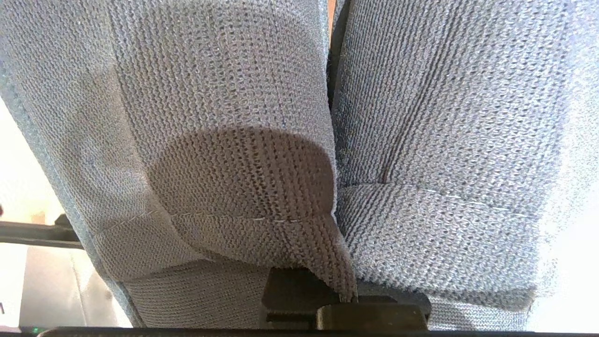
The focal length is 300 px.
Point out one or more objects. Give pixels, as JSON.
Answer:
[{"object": "slippers", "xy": [262, 141]}]

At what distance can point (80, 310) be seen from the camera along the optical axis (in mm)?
318

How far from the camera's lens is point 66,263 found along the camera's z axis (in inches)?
12.53

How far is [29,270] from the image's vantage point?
1.036 ft
